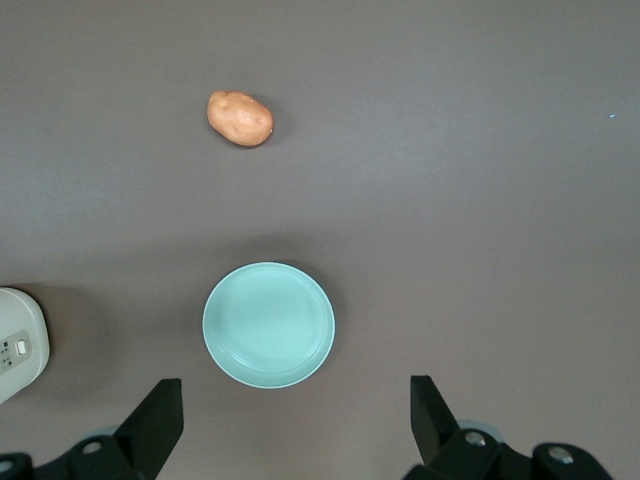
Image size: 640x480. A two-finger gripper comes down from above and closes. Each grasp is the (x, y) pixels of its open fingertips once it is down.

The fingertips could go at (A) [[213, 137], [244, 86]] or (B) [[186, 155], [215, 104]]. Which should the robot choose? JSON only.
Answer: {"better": "A", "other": "finger_hits_object"}

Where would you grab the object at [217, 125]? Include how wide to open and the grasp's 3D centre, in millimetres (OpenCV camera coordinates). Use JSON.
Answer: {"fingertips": [[225, 146], [256, 93]], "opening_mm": 86, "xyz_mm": [-118, -171, 543]}

